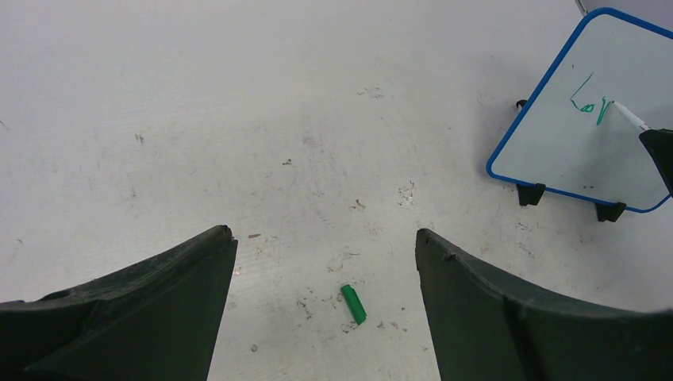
the green marker at <349, 293> z-depth ... 14.4in
the white marker at <622, 110> z-depth ... 15.9in
the white marker at <622, 110> left or right of hand ... right
